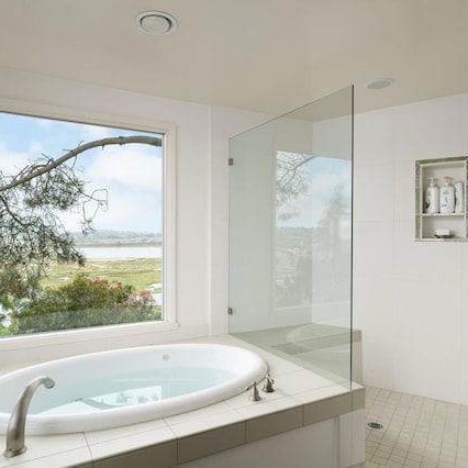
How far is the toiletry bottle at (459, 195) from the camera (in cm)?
300.2
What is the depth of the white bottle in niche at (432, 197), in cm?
310.4
